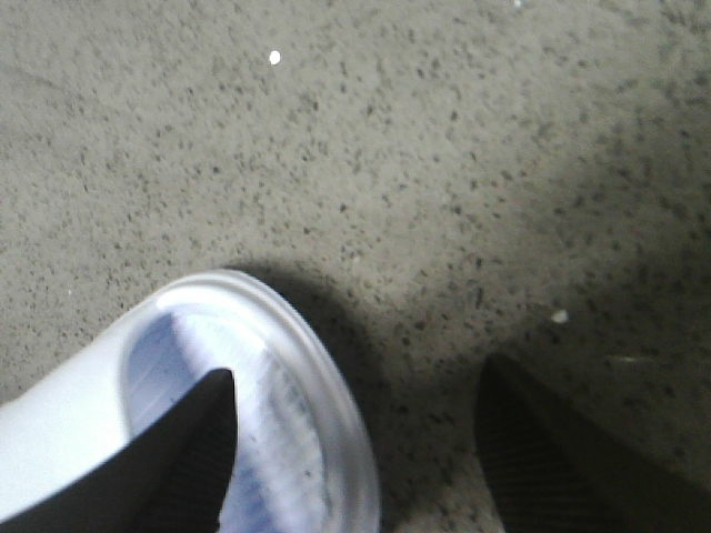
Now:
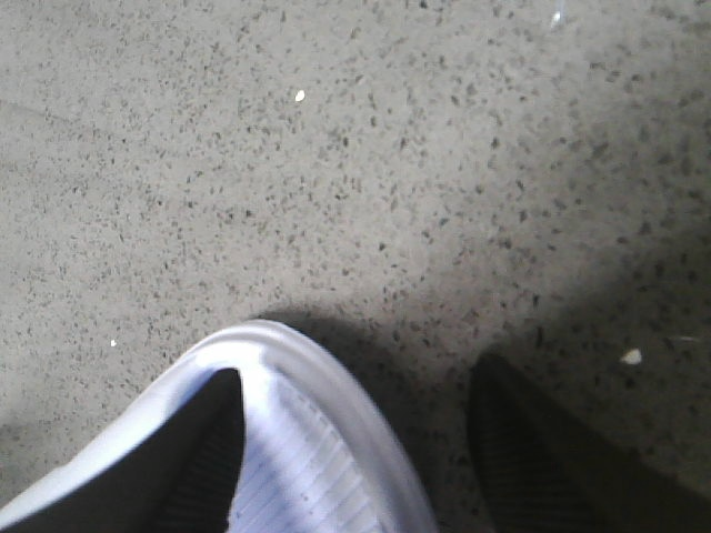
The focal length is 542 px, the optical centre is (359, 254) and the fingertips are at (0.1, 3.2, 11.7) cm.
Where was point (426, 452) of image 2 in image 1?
[370, 401]
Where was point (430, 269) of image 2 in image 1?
[386, 231]
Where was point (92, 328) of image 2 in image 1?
[49, 276]
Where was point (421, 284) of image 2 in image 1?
[377, 245]
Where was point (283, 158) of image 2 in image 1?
[254, 118]
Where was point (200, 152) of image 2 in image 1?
[172, 107]
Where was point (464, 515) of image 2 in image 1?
[401, 459]
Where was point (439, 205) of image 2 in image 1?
[399, 171]
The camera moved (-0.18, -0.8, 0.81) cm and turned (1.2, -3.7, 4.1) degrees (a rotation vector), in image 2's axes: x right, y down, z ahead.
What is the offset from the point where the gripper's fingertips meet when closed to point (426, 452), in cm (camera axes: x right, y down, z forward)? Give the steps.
Match in image 1: (370, 401)
Lens distortion: small
With the camera's turn undone = (370, 401) rotated by (-1.2, 3.7, -4.1) degrees = (416, 411)
Shift in y = 411 - 452 = -41 px
Pixels from centre = 411 - 254 = 157 px
Depth = (focal length * move down - pixels from centre * move ahead) / shift = (542 * (-0.8) - 157 * 0.81) / (-41) = (-433.6 - 127.17) / (-41) = -560.77 / (-41) = 13.7 cm
Right of the camera = (x - centre x) * depth / focal length = (426 - 359) * 13.7 / 542 = 1.7 cm
Down from the camera = (y - centre y) * depth / focal length = (452 - 254) * 13.7 / 542 = 5.0 cm
Offset = (right, down, depth) - fingertips = (1.7, 5.0, 13.7) - (0.1, 3.2, 11.7) = (1.6, 1.8, 2.0) cm
If I closed now, would that point be between the fingertips? no
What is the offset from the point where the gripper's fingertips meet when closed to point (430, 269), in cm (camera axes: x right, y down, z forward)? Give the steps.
Match in image 1: (386, 231)
Lens distortion: small
With the camera's turn undone = (386, 231) rotated by (-1.2, 3.7, -4.1) degrees = (420, 239)
Shift in y = 239 - 269 = -30 px
Pixels from centre = 239 - 254 = -15 px
Depth = (focal length * move down - pixels from centre * move ahead) / shift = (542 * (-0.8) - (-15) * 0.81) / (-30) = (-433.6 - (-12.15)) / (-30) = -421.45 / (-30) = 14.0 cm
Right of the camera = (x - centre x) * depth / focal length = (430 - 359) * 14.0 / 542 = 1.8 cm
Down from the camera = (y - centre y) * depth / focal length = (269 - 254) * 14.0 / 542 = 0.4 cm
Offset = (right, down, depth) - fingertips = (1.8, 0.4, 14.0) - (0.1, 3.2, 11.7) = (1.7, -2.8, 2.3) cm
If I closed now, would that point be between the fingertips? no
